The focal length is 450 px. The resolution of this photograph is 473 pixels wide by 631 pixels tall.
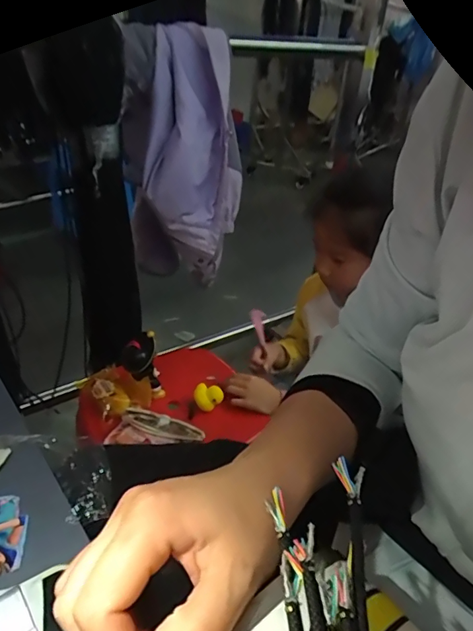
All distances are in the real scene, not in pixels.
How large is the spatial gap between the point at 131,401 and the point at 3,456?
312 millimetres

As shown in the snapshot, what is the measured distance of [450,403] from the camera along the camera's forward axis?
215mm

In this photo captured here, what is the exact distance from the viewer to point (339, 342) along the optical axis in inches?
14.11

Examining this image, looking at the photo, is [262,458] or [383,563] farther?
[383,563]

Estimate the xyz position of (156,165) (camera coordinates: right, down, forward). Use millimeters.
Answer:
(-157, -297, 882)

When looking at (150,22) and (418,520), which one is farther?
(150,22)

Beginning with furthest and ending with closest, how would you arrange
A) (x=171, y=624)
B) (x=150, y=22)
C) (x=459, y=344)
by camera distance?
(x=150, y=22) → (x=459, y=344) → (x=171, y=624)

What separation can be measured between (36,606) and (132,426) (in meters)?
0.372

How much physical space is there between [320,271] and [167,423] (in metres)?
0.397

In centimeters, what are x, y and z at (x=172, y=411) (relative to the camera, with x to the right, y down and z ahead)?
(-10.2, 15.2, 70.7)

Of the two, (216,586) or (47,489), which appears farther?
(47,489)

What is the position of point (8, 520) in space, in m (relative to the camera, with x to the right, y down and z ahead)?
(-0.181, 0.164, 0.356)

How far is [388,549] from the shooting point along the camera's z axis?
0.295 metres

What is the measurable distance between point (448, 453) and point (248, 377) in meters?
0.551

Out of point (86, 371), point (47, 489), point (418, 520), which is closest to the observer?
point (418, 520)

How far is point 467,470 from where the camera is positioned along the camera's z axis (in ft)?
0.671

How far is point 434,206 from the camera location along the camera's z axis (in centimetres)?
23.4

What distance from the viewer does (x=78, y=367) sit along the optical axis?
121.8 cm

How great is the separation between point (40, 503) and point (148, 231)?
0.687 m

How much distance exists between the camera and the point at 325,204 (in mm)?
801

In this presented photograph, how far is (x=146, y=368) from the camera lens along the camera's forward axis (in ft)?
2.309

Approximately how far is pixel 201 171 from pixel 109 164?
19.1 cm

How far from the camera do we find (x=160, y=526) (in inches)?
6.95
